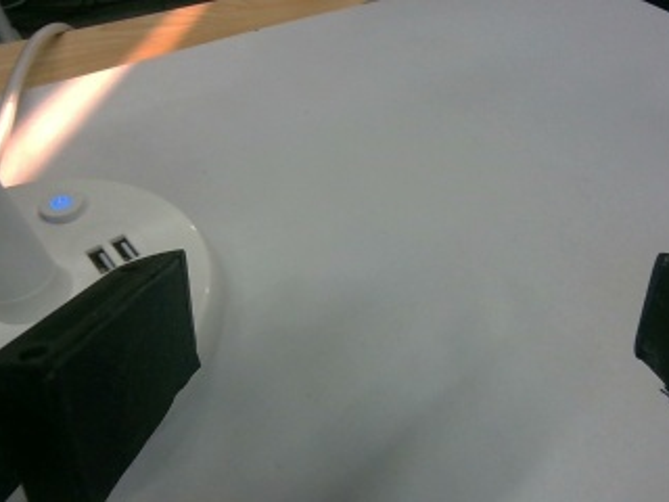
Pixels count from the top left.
Operator: Give the pixel coordinates of the small blue button.
Robot: 59,201
Operator: Depth reading at point 345,377, in inches?
Robot: 7.0in
Operator: Tell me which of point 164,21 and point 283,145 sits nearer to the lens.
Robot: point 283,145
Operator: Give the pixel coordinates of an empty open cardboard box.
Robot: empty open cardboard box not visible
